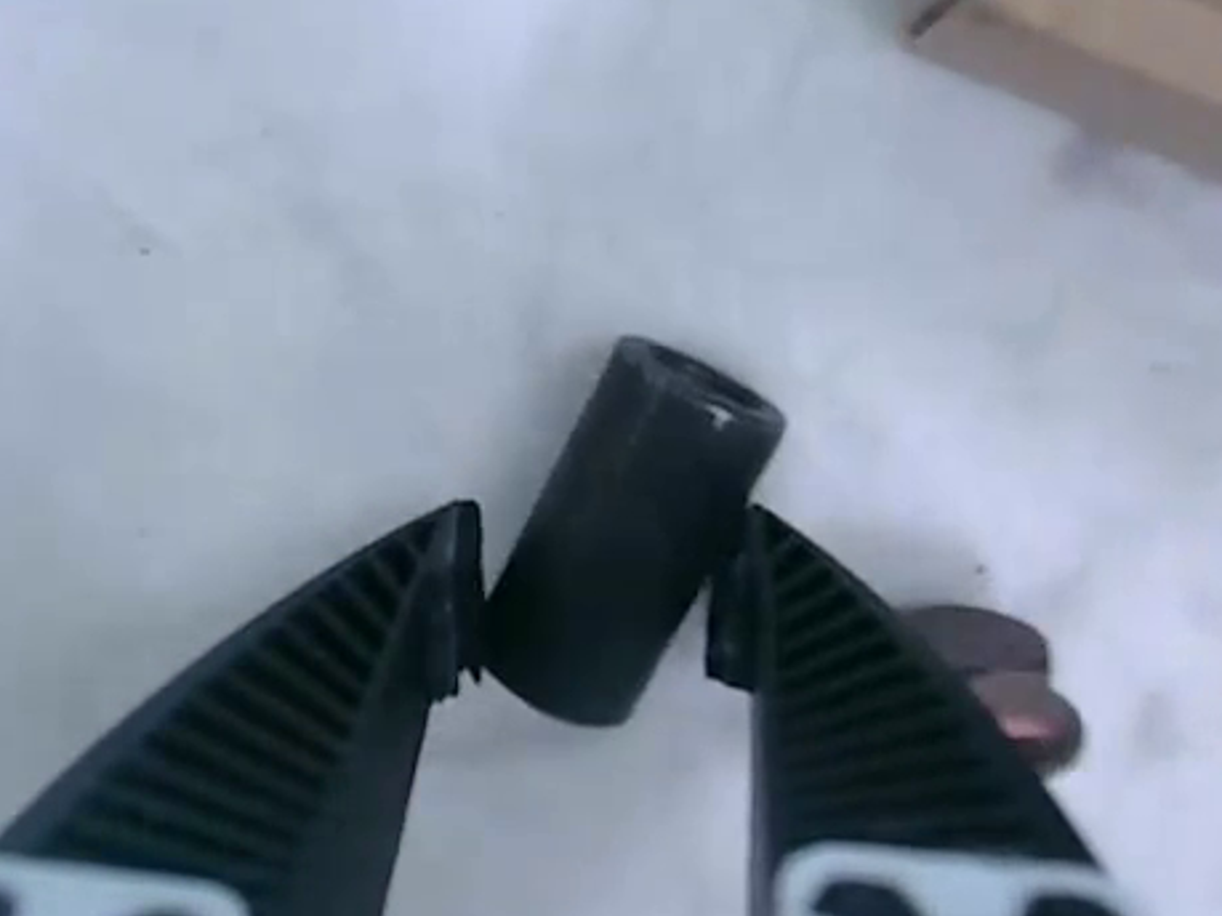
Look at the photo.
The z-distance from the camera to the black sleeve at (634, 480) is 117 mm.
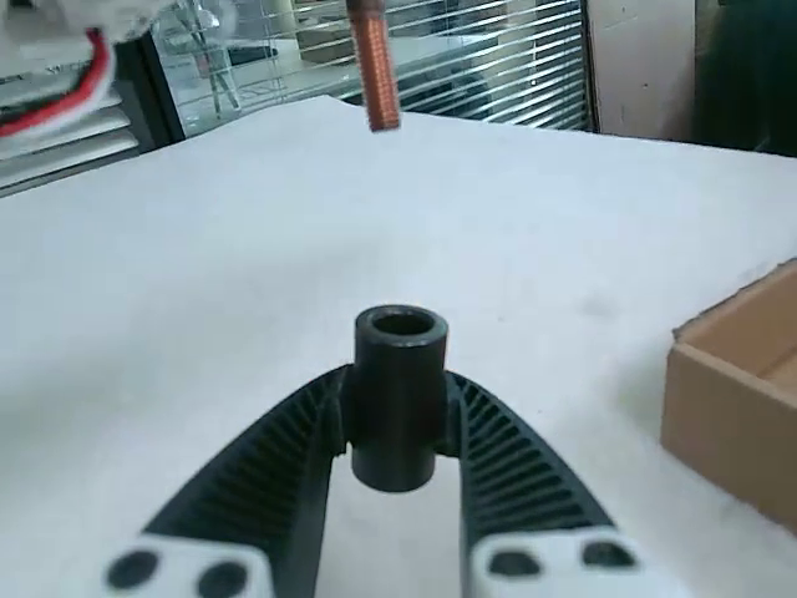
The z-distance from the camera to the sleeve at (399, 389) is 109 mm.
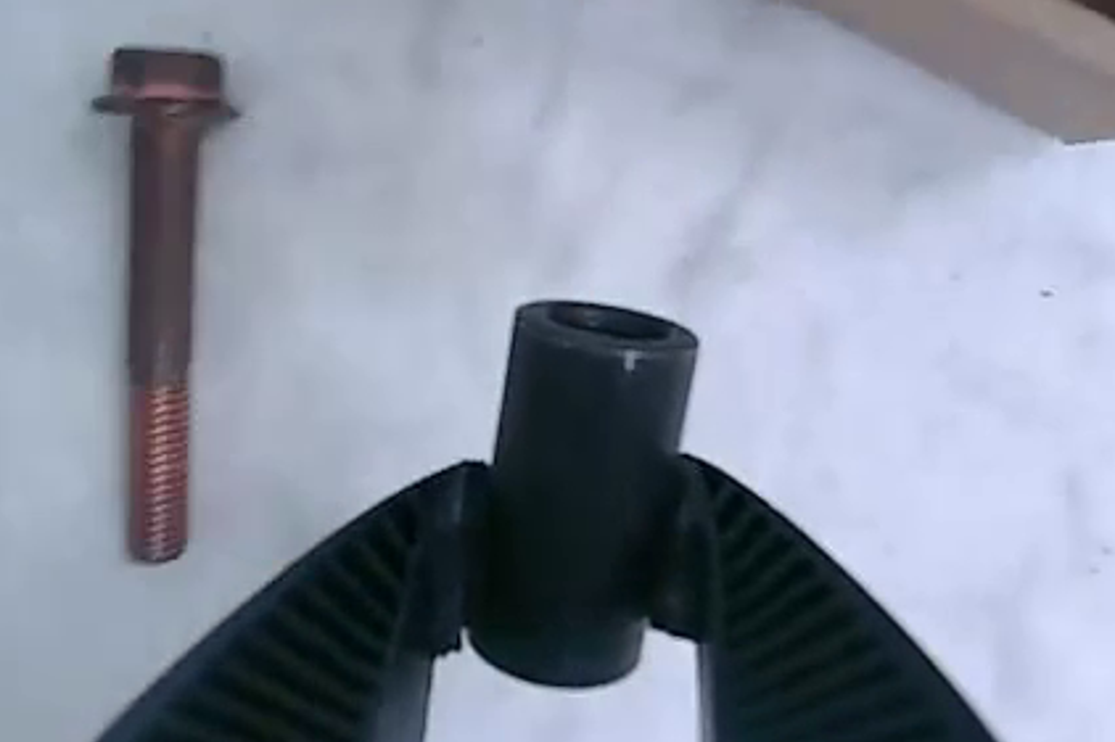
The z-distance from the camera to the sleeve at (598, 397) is 115 mm.
